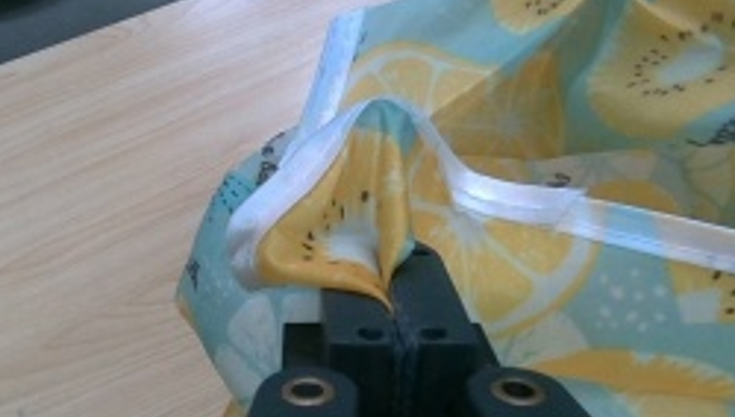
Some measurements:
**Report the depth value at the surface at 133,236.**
0.307 m.

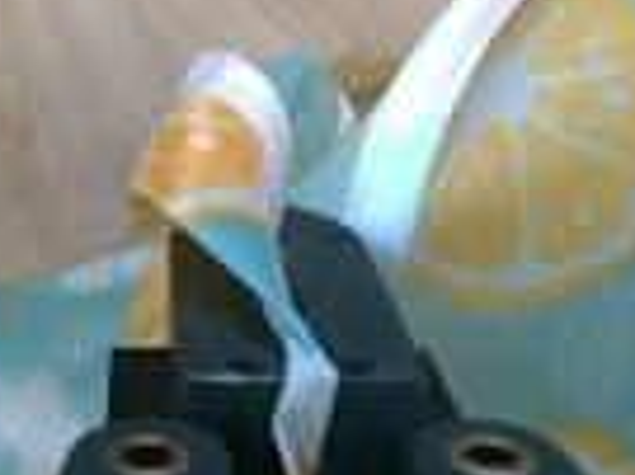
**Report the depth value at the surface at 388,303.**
0.094 m.

